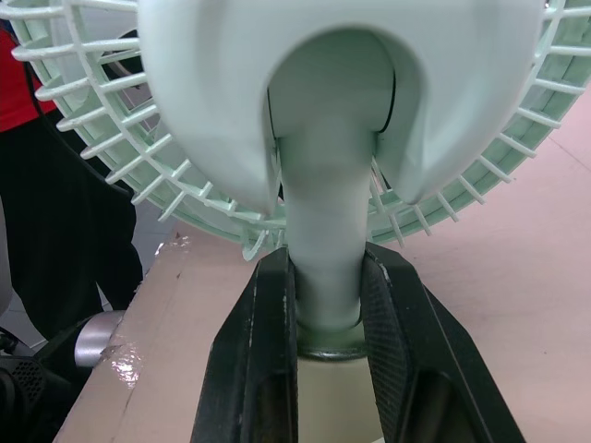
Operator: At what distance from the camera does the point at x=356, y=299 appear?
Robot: 91 mm
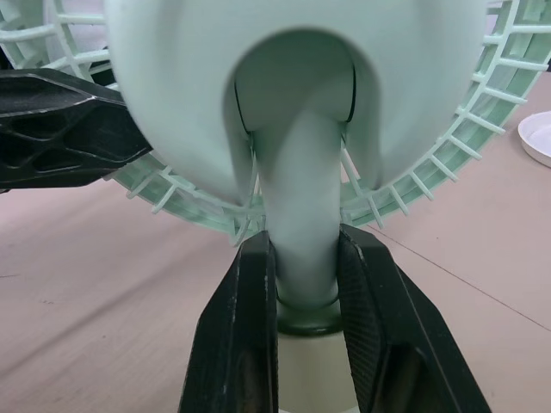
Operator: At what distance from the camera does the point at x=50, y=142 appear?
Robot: 72 mm
